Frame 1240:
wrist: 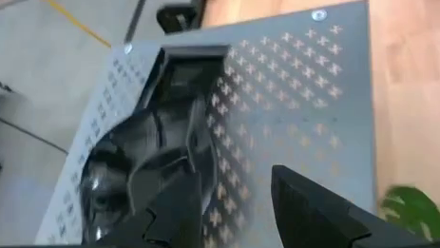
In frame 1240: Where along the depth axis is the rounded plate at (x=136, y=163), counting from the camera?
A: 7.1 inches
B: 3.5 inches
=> A
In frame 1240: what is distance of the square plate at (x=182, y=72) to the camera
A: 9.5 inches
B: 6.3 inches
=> A
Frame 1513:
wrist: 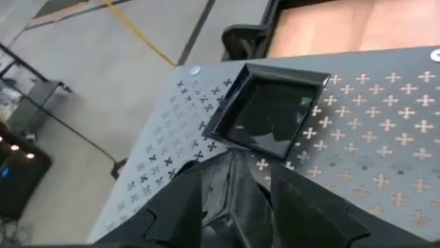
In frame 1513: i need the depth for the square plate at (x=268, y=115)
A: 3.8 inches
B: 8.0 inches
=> B
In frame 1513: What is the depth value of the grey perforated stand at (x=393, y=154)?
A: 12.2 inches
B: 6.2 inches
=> B
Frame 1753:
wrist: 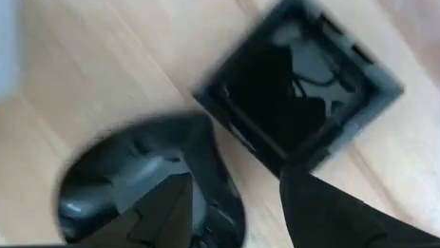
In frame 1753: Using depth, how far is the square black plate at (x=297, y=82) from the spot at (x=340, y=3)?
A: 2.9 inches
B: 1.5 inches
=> B
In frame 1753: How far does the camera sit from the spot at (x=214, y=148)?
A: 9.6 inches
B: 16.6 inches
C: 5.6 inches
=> C
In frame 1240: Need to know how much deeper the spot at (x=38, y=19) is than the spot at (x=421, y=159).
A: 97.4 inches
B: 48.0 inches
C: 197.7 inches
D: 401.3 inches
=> A
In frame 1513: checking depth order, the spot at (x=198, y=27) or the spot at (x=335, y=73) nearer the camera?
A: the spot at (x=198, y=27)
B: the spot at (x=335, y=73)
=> B
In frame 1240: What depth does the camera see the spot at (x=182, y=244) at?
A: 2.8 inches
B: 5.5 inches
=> A
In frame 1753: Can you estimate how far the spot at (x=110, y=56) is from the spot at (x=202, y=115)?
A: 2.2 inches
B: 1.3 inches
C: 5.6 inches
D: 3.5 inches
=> A
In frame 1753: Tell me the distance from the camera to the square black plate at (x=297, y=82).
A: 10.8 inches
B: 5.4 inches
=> B
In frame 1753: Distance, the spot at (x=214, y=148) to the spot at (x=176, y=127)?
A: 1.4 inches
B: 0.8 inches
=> B
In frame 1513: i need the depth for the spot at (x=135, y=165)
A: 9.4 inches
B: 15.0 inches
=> A
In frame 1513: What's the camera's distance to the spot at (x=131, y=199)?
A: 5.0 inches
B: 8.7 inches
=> B
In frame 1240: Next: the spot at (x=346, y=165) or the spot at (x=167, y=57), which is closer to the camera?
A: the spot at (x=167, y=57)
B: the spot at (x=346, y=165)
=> B
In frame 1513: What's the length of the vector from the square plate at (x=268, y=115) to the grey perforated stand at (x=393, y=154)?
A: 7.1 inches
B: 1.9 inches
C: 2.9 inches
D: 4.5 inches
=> C
